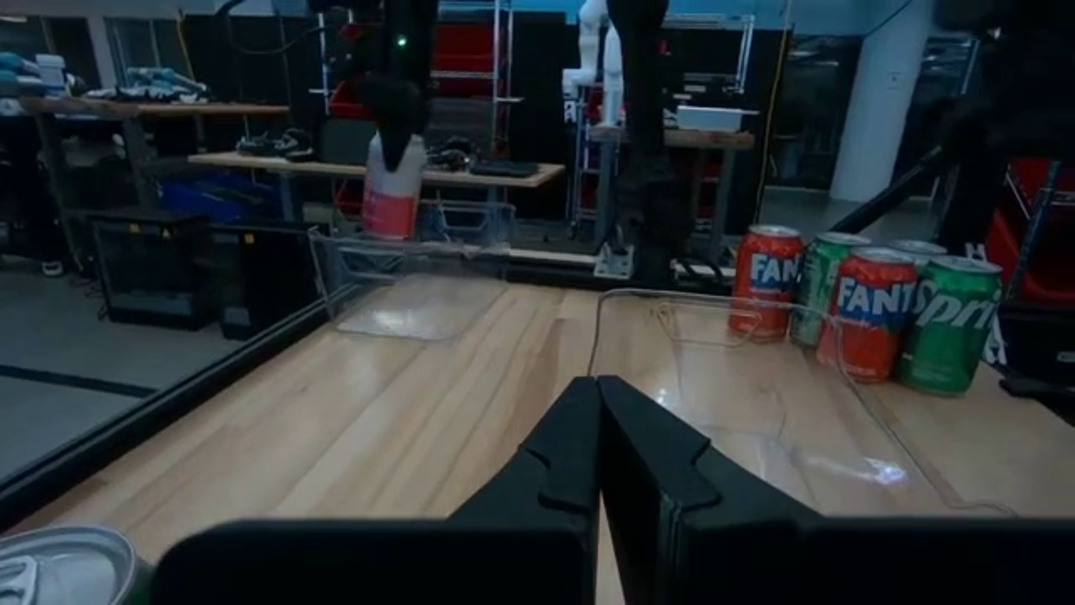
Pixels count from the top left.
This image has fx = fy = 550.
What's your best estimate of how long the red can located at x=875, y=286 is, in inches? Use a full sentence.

At its longest, the red can located at x=875, y=286 measures roughly 4.9 inches.

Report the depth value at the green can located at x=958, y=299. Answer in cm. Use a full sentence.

Along the camera's viewing axis, the green can located at x=958, y=299 is 47.4 centimeters out.

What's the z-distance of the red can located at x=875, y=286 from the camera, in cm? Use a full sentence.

The z-distance from the camera to the red can located at x=875, y=286 is 49.2 centimeters.

